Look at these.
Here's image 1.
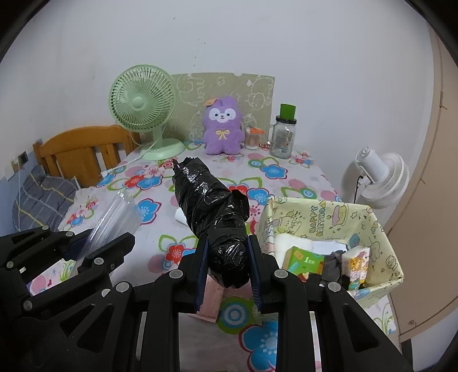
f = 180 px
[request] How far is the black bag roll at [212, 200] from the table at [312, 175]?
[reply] 48.0 cm.
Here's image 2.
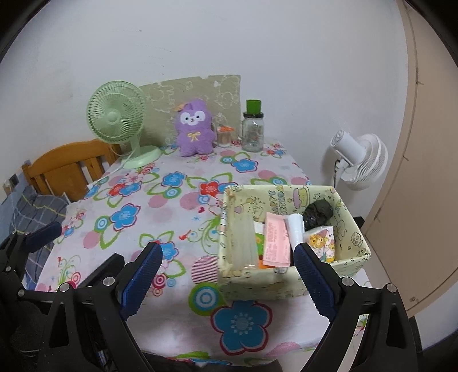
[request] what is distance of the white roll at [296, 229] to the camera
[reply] 24.0 cm.
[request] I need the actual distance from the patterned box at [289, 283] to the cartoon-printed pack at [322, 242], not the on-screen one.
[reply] 9.6 cm.
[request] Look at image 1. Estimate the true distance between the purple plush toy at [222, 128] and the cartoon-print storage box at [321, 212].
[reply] 42.8 cm.
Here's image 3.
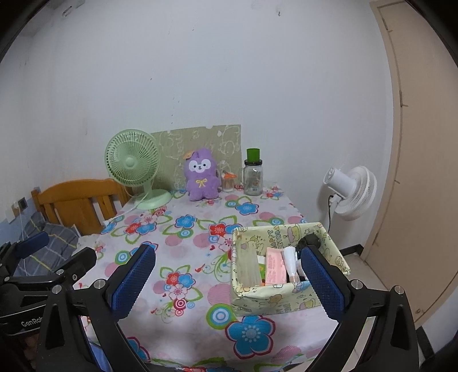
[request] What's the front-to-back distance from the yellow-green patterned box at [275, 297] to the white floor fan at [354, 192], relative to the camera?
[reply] 46.5 cm.
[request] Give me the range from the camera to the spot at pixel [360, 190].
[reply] 64.2 cm.
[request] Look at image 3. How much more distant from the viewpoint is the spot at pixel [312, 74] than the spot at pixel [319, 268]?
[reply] 55.8 cm.
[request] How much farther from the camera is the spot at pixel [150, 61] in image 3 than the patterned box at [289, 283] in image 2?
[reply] 40.3 cm.
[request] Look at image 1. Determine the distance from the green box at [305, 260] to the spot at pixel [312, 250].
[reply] 8.4 cm.
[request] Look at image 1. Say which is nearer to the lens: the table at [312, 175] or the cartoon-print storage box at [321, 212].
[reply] The cartoon-print storage box.
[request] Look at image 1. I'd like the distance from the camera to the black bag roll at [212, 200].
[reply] 12.6 cm.
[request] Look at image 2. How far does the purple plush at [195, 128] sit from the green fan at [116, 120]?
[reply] 27.5 cm.
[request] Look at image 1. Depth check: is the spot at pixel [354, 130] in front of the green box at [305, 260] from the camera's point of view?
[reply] No.
